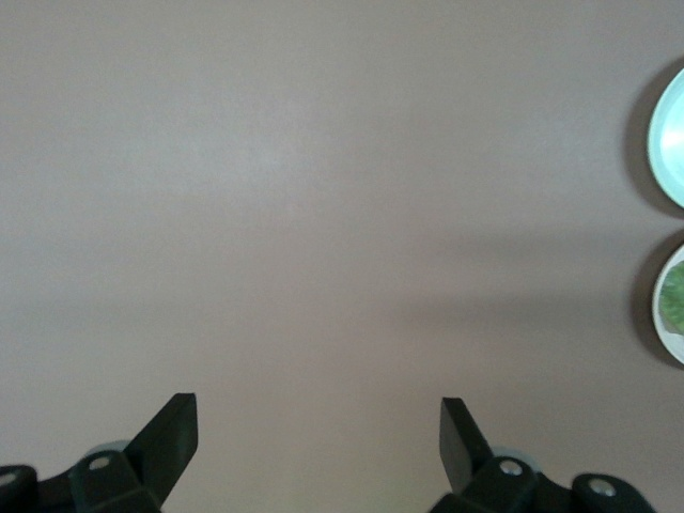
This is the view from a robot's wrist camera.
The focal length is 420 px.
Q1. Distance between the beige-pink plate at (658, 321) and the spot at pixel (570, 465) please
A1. The direct distance between the beige-pink plate at (658, 321) and the spot at pixel (570, 465) works out to 23 centimeters.

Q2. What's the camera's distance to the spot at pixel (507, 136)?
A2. Relative to the camera, the spot at pixel (507, 136) sits at a depth of 50 centimeters.

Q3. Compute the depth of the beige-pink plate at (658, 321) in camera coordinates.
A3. The camera's distance to the beige-pink plate at (658, 321) comes out to 51 centimeters.

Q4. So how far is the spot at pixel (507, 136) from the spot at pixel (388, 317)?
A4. The spot at pixel (388, 317) lies at a distance from the spot at pixel (507, 136) of about 27 centimeters.

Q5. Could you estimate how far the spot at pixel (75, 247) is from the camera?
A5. The camera sees the spot at pixel (75, 247) at a depth of 56 centimeters.

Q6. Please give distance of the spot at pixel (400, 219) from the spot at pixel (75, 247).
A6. The straight-line distance between the spot at pixel (400, 219) and the spot at pixel (75, 247) is 44 centimeters.

